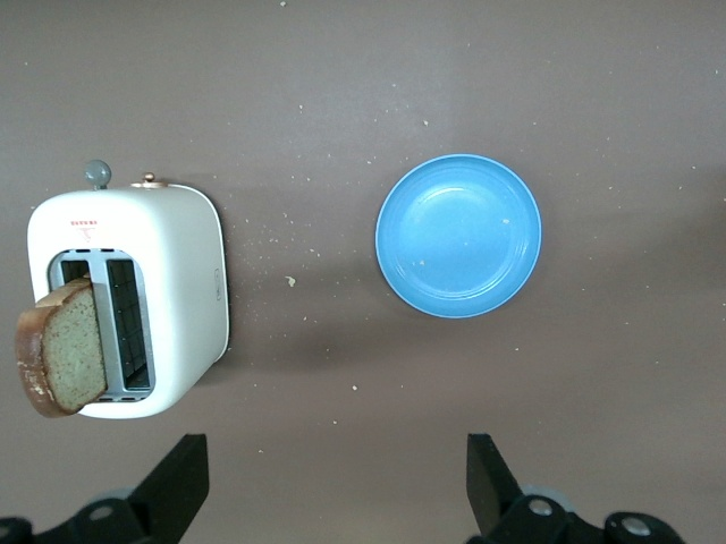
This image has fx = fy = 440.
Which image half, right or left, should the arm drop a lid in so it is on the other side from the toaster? right
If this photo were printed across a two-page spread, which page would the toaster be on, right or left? left
